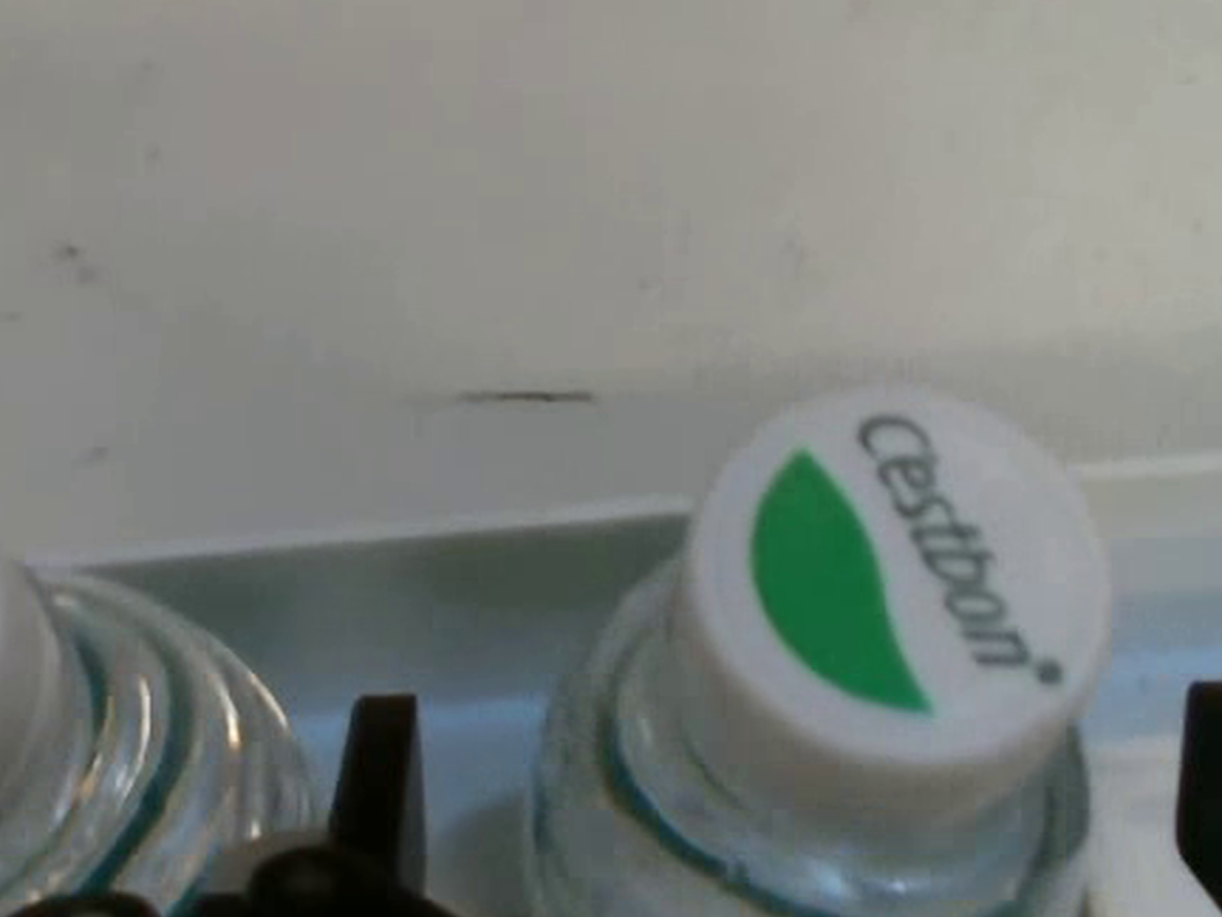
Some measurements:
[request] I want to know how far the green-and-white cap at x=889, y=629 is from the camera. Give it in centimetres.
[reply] About 12.6 cm
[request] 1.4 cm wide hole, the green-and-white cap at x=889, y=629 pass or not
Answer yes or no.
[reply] No
